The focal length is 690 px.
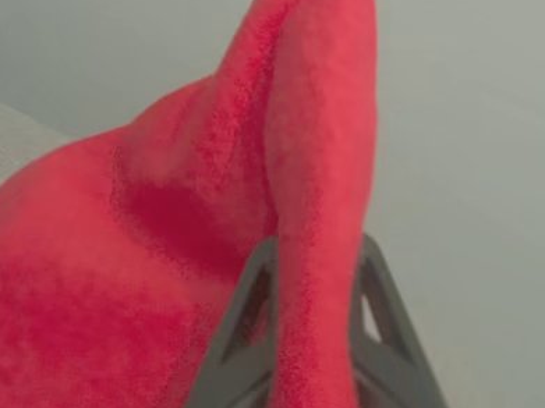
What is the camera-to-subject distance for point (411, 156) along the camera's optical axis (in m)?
0.656

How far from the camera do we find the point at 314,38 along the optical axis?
108mm

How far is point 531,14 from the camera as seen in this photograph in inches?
22.40

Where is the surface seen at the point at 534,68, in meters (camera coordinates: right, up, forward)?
(0.229, 0.118, 0.593)

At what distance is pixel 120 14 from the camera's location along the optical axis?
0.623 metres

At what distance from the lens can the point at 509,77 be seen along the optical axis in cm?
60.0

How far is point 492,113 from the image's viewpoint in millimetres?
620

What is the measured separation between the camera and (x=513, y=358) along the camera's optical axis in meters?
0.776

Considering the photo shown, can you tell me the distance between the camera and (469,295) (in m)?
0.738

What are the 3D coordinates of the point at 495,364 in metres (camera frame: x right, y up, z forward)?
(0.255, -0.184, 0.784)

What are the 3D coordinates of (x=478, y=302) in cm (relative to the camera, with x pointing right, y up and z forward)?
(22.3, -10.7, 74.1)

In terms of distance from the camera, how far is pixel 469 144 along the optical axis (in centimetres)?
64.1
